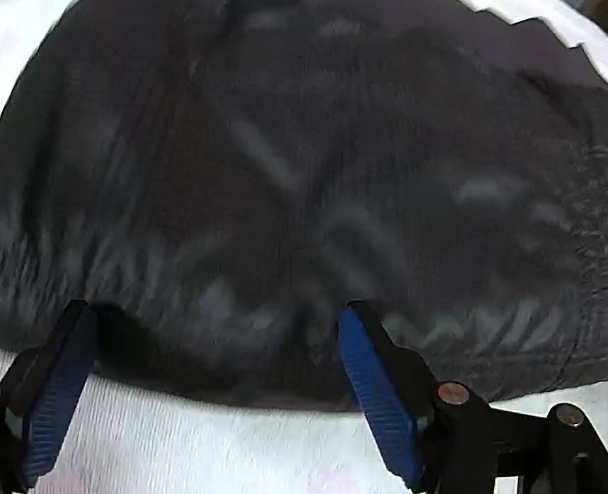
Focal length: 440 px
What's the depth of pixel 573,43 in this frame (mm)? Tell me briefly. Somewhere near 472 millimeters.
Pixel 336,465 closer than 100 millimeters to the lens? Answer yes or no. no
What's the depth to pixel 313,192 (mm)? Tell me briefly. It's roughly 147 millimeters from the lens.
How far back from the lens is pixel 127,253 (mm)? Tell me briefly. It's roughly 117 millimeters from the lens.
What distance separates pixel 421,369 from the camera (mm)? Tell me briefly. 90 millimeters.
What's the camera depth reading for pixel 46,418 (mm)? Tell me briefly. I'd estimate 69 millimeters.
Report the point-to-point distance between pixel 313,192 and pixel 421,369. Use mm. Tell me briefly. About 76 millimeters apart.
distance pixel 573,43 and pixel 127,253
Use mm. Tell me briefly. Approximately 621 millimeters.
